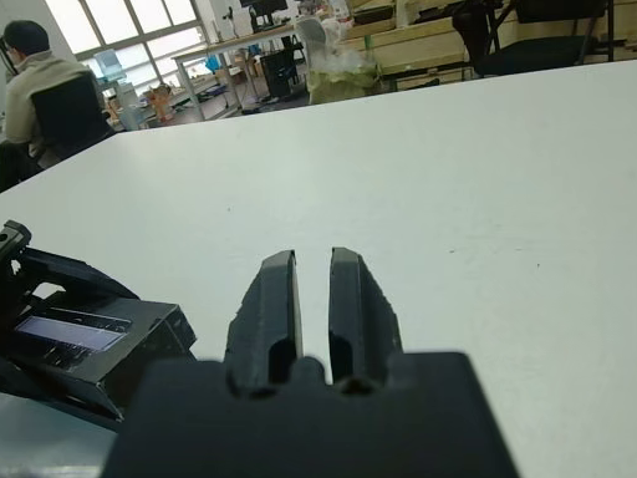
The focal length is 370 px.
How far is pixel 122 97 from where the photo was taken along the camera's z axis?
3750 millimetres

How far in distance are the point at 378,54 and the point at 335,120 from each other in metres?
2.110

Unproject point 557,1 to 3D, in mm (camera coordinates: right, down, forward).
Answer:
(1124, -1110, 1814)

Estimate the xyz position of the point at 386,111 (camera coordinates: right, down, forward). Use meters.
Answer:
(0.098, -0.182, 0.551)

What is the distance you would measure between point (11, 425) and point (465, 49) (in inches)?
99.39

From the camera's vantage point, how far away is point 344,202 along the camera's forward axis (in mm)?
335

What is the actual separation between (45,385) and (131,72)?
4919 mm

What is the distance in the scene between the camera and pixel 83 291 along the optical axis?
0.687ft

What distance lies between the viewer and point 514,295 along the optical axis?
0.625 ft

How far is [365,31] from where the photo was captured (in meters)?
2.515

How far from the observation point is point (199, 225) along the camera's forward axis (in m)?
0.368

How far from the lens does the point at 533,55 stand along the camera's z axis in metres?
1.743

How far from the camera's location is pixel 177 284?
11.16 inches

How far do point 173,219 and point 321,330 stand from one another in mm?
259

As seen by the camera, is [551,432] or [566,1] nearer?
[551,432]

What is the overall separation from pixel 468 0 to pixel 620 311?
7.490 feet

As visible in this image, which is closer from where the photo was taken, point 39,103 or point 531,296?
point 531,296

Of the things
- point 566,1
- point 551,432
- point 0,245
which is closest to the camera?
point 551,432

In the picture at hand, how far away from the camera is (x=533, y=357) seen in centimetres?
15.6

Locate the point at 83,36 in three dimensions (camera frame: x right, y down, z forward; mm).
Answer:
(-2365, -2031, 3884)

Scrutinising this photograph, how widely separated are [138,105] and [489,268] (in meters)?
4.415

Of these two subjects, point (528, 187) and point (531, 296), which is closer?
point (531, 296)

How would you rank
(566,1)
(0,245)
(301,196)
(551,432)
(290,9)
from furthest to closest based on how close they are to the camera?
(290,9), (566,1), (301,196), (0,245), (551,432)
